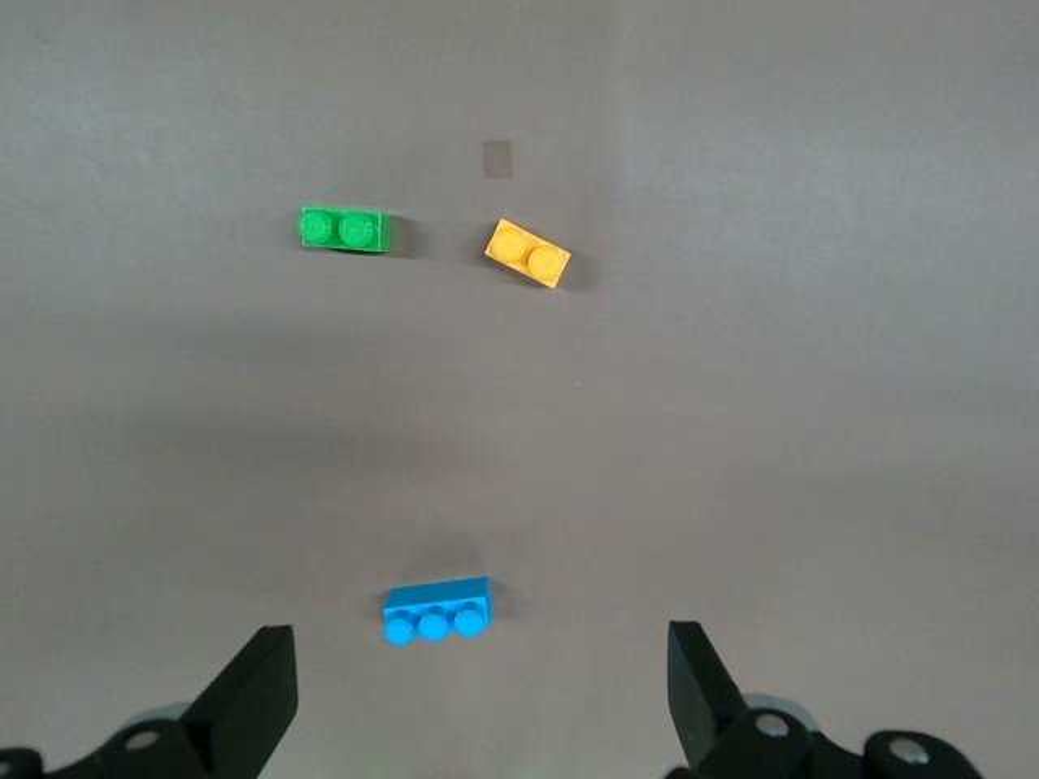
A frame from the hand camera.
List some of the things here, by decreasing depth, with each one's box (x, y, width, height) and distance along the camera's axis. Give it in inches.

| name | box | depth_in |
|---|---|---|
| blue toy brick | [383, 578, 111, 68] | 22.5 |
| yellow toy brick | [485, 219, 86, 70] | 19.2 |
| green toy brick | [299, 206, 92, 47] | 19.1 |

